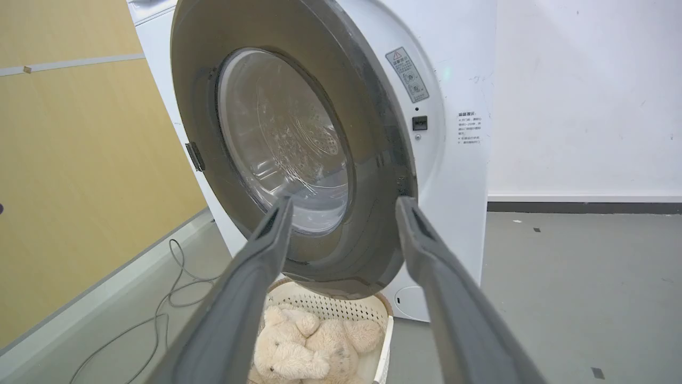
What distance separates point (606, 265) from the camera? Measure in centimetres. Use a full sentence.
Point (606, 265) is at a depth of 66.1 centimetres.

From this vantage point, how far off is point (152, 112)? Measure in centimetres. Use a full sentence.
The distance between the lens and point (152, 112) is 104.4 centimetres.

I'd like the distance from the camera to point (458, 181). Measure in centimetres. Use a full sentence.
Seen from the camera, point (458, 181) lies at a depth of 40.9 centimetres.

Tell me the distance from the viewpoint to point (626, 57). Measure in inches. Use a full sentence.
Measured from the camera, point (626, 57) is 25.1 inches away.

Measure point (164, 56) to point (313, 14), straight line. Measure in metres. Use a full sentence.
The Euclidean distance from point (164, 56) to point (313, 14) measures 0.432 metres.

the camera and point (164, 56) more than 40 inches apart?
no

